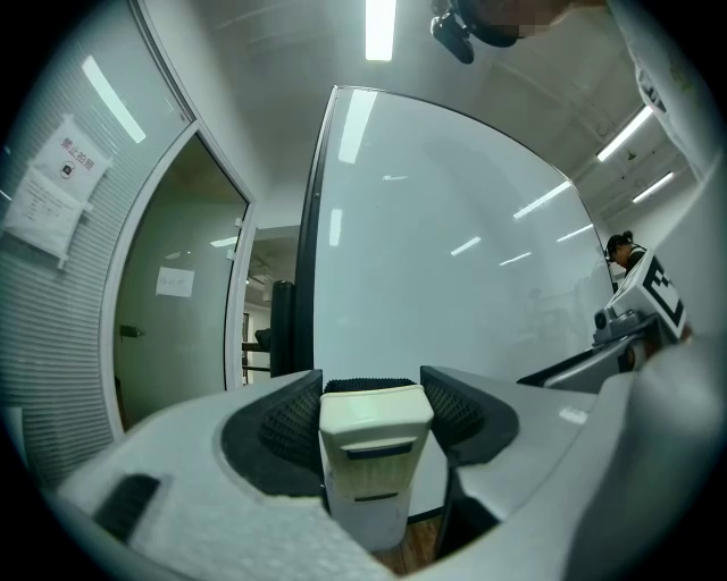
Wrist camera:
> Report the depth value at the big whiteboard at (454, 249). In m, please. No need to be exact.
0.21 m
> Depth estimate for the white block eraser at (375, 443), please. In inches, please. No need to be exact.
2 in
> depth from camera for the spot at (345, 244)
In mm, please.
185 mm
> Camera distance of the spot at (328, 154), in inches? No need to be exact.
8 in
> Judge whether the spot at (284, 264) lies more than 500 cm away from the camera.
No
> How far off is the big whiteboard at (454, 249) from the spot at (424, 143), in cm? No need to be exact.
23 cm
